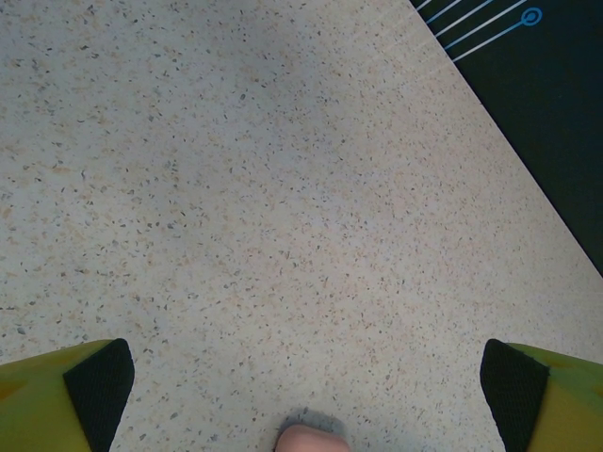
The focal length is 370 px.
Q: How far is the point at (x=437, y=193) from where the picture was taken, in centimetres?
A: About 38.1 centimetres.
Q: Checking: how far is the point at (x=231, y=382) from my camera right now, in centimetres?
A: About 23.8 centimetres.
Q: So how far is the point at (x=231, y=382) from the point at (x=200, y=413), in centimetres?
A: About 2.5 centimetres.
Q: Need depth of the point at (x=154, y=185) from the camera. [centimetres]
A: About 22.7 centimetres.
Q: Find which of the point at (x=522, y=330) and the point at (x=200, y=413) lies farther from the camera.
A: The point at (x=522, y=330).
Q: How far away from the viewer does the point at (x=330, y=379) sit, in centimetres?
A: About 28.0 centimetres.
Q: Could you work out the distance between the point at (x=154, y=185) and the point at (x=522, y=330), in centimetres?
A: About 44.5 centimetres.
